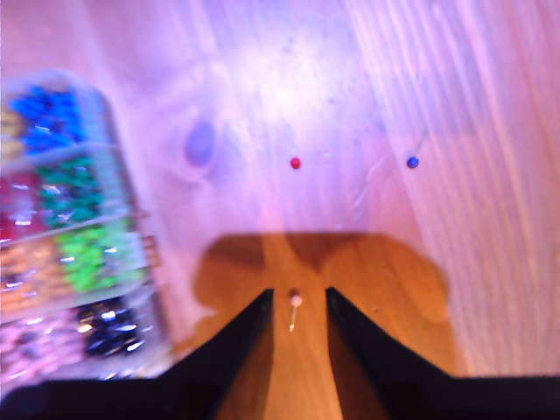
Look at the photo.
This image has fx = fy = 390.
The spot at (366, 301) has a depth from the camera of 15 centimeters.
From the viewpoint of this photo, the spot at (271, 68) is 14 centimeters away.
The spot at (65, 163) sits 14 centimeters from the camera.
From where the picture was taken, the spot at (274, 190) is about 14 centimeters away.
